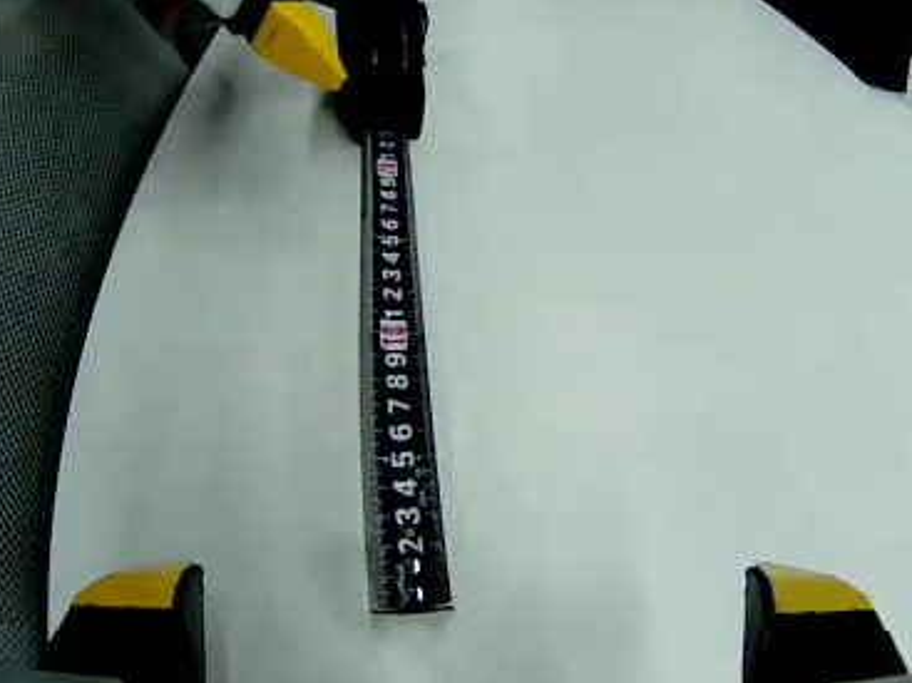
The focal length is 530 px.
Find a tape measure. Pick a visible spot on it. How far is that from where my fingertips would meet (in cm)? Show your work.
Where the fingertips would meet: at (473, 567), depth ≈ 12.5 cm
Tape measure: at (406, 555), depth ≈ 15.1 cm
Forward = object depth − fingertip depth = 15.1 − 12.5 = 2.6 cm
Right of the fingertips ≈ -2.0 cm
Down from the fingertips ≈ 0.9 cm
Distance = √(forward² + right² + down²) = √(2.6² + (-2.0)² + 0.9²) = 3.4 cm
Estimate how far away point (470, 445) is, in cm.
18.8
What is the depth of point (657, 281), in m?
0.226
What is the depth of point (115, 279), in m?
0.233
